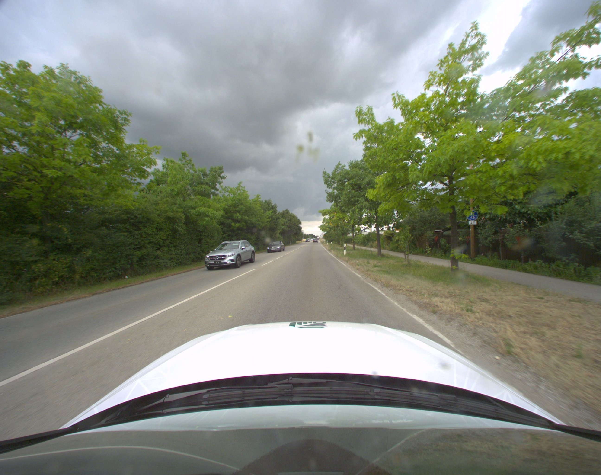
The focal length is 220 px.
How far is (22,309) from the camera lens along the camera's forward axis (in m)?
5.75

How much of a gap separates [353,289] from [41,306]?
8496 mm

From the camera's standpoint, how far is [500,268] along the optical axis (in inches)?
431

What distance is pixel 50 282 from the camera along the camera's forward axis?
8011 millimetres

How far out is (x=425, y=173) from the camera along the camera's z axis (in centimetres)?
549

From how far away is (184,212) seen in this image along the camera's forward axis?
1678cm

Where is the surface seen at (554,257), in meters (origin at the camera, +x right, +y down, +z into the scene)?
(9.96, 0.85, 8.96)

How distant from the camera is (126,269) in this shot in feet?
37.7

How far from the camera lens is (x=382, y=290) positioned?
6.19 metres

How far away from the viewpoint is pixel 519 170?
5080 millimetres

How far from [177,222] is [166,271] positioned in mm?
4376

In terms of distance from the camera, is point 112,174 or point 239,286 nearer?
point 239,286

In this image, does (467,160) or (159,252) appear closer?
(467,160)

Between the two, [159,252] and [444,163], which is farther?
[159,252]

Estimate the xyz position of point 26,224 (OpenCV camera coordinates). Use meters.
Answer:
(-10.51, -0.42, 8.50)

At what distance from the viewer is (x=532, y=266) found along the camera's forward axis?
964 centimetres

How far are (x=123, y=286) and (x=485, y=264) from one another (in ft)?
55.8

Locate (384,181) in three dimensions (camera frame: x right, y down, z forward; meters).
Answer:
(2.30, -1.56, 6.46)

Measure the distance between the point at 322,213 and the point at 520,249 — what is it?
1673 centimetres

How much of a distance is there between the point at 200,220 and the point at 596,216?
2078cm

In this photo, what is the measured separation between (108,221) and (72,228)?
2.79 meters

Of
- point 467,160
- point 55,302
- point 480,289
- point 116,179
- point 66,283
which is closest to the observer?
point 467,160

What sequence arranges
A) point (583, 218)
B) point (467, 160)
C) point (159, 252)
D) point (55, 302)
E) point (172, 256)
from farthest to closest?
point (172, 256)
point (159, 252)
point (583, 218)
point (55, 302)
point (467, 160)
